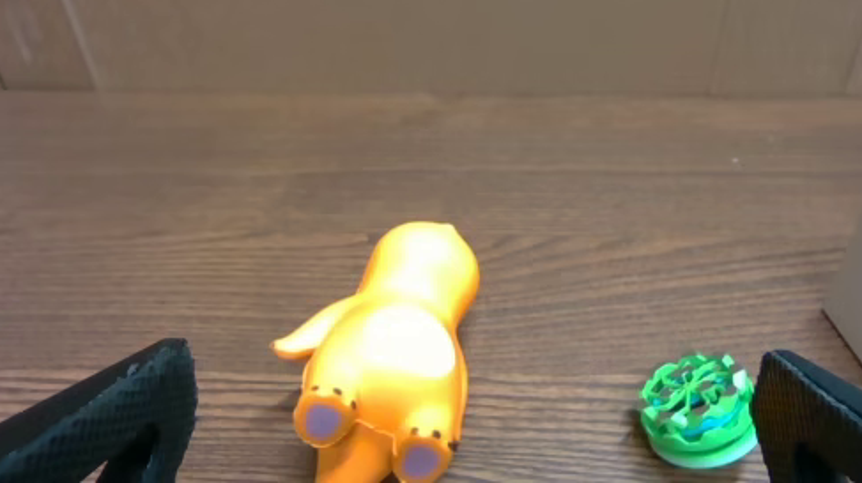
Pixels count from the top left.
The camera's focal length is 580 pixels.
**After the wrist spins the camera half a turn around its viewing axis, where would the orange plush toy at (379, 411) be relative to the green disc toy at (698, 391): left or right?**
right

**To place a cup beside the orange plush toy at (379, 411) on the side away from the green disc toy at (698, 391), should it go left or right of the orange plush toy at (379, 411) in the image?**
left

